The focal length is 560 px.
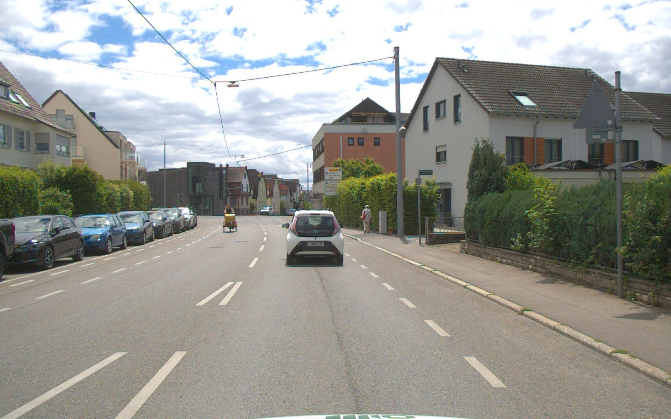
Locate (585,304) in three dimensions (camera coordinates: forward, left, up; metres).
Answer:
(8.65, -3.75, -1.44)

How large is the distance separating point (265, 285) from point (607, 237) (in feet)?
21.1

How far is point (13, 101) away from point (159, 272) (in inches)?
1395

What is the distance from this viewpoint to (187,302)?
9.30m

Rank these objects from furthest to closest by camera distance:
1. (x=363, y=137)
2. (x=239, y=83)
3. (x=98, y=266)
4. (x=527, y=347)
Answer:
(x=363, y=137)
(x=239, y=83)
(x=98, y=266)
(x=527, y=347)

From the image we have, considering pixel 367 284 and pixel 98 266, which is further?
pixel 98 266

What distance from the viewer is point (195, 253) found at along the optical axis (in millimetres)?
20268

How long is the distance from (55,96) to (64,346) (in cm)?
5863

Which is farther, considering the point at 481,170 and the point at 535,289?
the point at 481,170

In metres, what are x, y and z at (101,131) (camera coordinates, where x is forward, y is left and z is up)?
(60.92, 25.90, 7.73)

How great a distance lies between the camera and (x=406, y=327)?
24.3 feet

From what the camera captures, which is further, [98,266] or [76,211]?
[76,211]

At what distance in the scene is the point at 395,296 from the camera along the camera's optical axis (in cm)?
996

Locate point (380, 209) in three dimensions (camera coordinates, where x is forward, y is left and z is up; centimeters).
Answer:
(3255, -228, -17)

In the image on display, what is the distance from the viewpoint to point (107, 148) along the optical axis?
58.9 metres

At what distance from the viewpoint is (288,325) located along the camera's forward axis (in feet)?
24.3

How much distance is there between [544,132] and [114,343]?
101 ft

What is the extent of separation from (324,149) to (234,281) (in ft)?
172

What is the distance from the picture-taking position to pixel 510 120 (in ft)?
108

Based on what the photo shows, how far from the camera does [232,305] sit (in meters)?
9.07

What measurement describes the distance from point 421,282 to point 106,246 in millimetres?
13414

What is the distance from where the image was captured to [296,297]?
9.88 m

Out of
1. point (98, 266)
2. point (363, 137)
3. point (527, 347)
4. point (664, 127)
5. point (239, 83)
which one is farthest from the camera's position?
point (363, 137)
